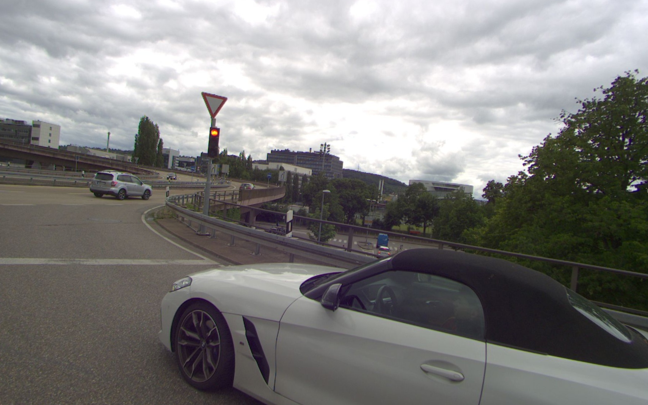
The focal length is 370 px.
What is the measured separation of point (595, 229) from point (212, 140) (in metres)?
14.8

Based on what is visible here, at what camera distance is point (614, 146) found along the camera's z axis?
16.7m

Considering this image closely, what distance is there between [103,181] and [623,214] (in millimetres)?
25410

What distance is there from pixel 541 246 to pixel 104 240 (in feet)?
50.2

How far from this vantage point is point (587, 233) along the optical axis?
47.1 feet

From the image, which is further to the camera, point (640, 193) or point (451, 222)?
point (451, 222)

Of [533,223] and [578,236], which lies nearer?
[578,236]

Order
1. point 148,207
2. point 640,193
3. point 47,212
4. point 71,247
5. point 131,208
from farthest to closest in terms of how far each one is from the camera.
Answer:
point 148,207 > point 131,208 > point 640,193 > point 47,212 > point 71,247

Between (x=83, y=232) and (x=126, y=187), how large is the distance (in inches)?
608

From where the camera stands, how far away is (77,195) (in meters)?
23.0

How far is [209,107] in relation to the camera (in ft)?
38.4

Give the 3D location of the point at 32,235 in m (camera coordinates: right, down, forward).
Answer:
(-6.64, 0.72, 8.31)

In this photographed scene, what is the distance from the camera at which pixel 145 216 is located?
16.3 m

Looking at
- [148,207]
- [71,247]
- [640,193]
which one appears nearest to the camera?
[71,247]

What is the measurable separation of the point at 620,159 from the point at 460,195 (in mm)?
46525

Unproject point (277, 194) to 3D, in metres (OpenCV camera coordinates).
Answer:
(-6.68, -1.05, 53.15)

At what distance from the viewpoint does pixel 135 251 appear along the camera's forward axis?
26.5 ft

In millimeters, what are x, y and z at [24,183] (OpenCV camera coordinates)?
(-20786, -1289, 25320)

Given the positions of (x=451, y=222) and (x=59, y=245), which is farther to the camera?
(x=451, y=222)

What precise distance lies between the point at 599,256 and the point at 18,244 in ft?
57.0

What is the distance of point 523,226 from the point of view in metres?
20.2

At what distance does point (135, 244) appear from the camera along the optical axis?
8.97 metres

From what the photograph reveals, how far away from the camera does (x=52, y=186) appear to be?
26982 mm
